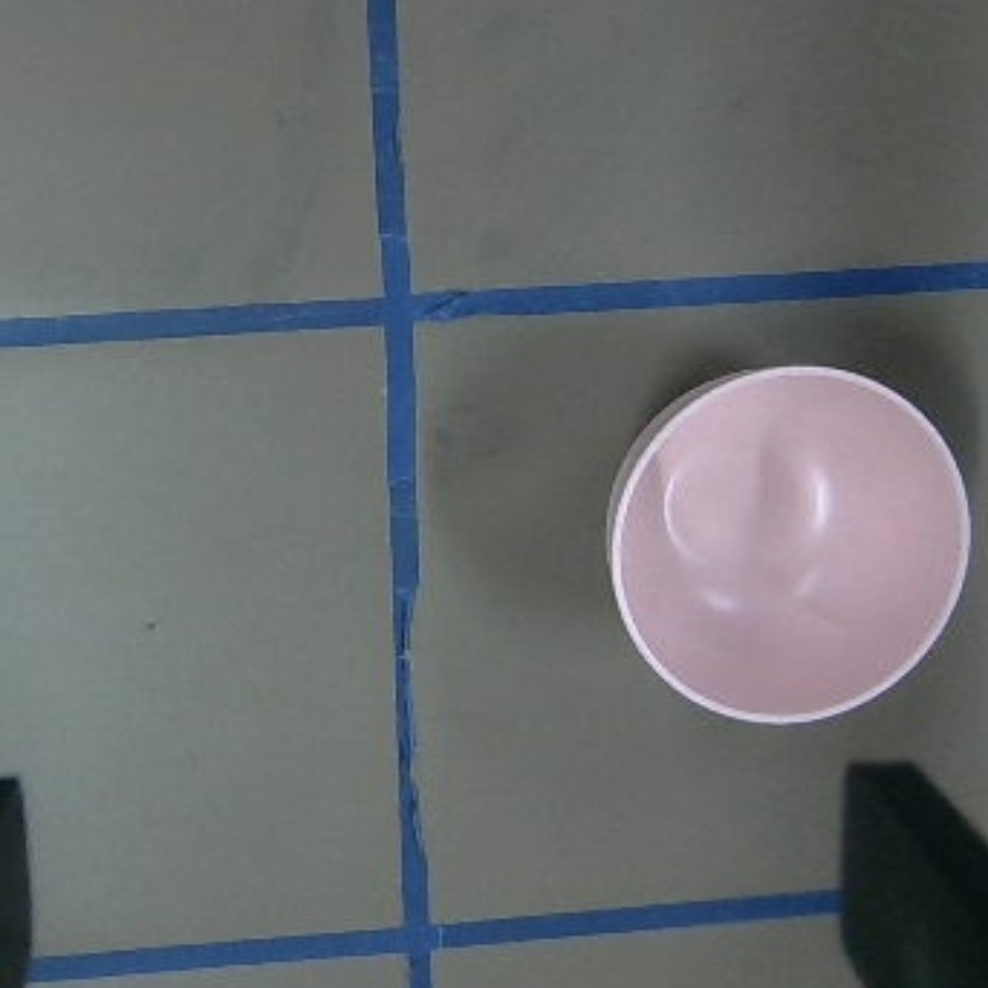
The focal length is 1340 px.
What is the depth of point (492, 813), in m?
0.50
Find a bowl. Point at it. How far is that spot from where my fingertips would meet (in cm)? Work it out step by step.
Where the fingertips would meet: at (426, 802), depth ≈ 16.0 cm
Bowl: at (787, 504), depth ≈ 47.9 cm
Forward = object depth - fingertip depth = 47.9 - 16.0 = 31.9 cm
Right of the fingertips ≈ 15.3 cm
Down from the fingertips ≈ 0.8 cm
Distance = √(forward² + right² + down²) = √(31.9² + 15.3² + 0.8²) = 35.4 cm
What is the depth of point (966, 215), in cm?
47.7
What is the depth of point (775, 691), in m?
0.45
